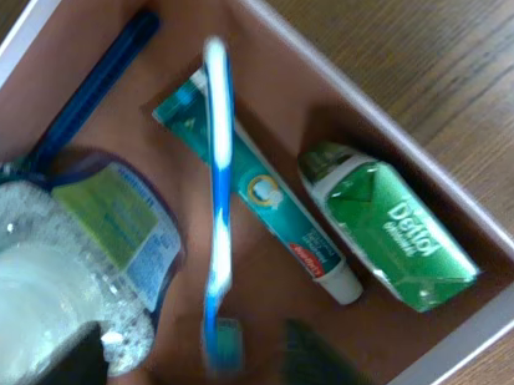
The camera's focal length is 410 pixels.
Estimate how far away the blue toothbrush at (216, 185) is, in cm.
24.4
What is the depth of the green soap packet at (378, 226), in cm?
13.0
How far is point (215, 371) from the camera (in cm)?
25.7
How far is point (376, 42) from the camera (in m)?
0.20
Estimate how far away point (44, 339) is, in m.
0.11
